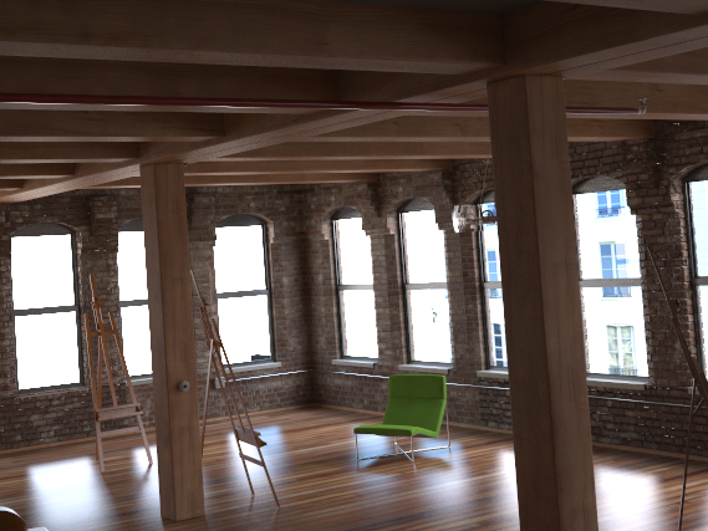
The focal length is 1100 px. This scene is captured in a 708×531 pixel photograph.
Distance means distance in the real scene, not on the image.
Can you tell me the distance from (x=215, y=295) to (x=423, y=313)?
2989mm

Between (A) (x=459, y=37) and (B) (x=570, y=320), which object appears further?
(B) (x=570, y=320)

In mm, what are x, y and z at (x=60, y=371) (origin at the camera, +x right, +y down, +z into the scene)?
(-3782, 1369, 14029)

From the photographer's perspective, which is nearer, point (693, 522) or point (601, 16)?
point (601, 16)

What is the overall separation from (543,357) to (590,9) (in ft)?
5.93

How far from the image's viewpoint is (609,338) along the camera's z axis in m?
12.0

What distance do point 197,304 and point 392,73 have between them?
9.01m

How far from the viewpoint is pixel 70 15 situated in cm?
435

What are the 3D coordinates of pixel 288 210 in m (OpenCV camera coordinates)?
(-0.96, -0.80, 15.97)

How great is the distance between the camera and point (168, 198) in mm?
9479

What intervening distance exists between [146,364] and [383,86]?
354 inches

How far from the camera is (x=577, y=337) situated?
6041 millimetres

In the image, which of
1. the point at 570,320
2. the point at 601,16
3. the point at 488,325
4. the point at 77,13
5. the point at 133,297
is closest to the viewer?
the point at 77,13

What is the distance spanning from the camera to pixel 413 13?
544 centimetres

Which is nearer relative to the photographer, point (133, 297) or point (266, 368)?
point (133, 297)

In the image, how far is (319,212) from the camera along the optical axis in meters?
15.7

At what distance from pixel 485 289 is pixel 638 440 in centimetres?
271

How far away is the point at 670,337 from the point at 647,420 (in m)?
0.91

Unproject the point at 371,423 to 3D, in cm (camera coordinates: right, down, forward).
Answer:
(21, 201, 1427)

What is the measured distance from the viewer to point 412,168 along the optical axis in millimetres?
13041

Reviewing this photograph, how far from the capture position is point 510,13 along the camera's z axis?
18.9ft

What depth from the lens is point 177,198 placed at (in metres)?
9.53

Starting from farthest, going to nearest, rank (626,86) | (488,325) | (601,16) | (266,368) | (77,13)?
(266,368)
(488,325)
(626,86)
(601,16)
(77,13)
